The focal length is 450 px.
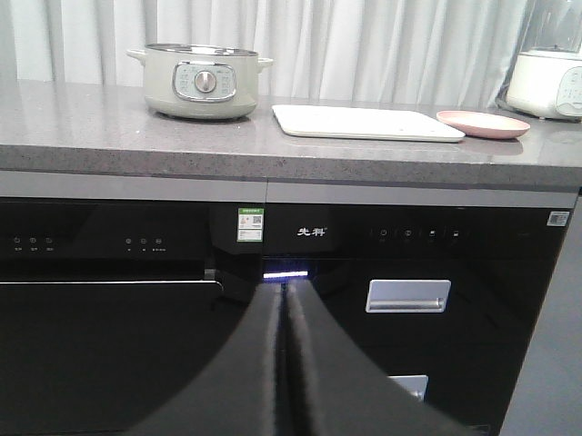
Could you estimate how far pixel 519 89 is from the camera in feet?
4.233

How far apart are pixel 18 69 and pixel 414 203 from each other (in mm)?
1099

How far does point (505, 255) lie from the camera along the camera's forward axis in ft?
2.846

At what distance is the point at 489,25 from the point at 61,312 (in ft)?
4.327

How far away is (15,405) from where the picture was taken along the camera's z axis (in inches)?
33.30

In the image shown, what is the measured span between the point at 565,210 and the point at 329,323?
3.011 feet

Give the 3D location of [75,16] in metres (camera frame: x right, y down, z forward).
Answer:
(-0.531, -0.478, 1.187)

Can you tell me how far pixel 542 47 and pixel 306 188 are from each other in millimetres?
990

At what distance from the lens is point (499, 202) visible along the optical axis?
2.693 ft

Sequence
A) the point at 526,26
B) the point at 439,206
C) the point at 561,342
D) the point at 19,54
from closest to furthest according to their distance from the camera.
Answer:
the point at 439,206 → the point at 561,342 → the point at 19,54 → the point at 526,26

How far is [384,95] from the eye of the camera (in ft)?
4.435

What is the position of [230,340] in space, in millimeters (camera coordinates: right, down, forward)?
(-9, 27, 87)

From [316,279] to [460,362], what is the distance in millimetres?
389

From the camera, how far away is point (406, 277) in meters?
0.862

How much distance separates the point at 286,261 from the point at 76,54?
85.6 cm

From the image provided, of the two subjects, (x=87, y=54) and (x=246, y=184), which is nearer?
(x=246, y=184)

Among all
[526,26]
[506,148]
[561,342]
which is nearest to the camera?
[506,148]

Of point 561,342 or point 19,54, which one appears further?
point 19,54

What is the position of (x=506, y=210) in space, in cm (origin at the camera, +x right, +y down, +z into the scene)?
(41.8, 2.1, 83.0)

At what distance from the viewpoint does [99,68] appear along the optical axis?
4.108ft

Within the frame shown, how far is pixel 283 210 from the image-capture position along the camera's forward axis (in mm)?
779

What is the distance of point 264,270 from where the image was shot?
0.818 metres

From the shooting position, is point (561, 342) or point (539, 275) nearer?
point (539, 275)
